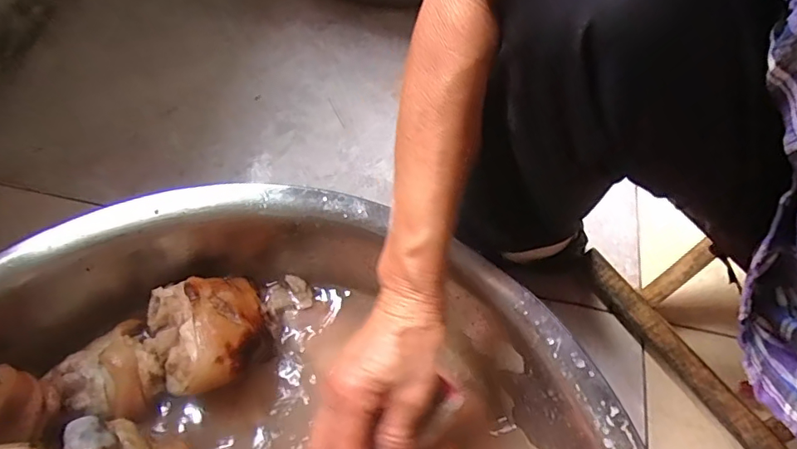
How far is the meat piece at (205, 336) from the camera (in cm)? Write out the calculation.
Endpoints: (146, 321), (265, 321)
Actual span ~ 9.0 cm
Span in the image = 265 - 146 = 119 px
Focal length ~ 500 px
Depth = focal length * actual span / span in the image = 500 * 9.0 / 119 = 37.8 cm
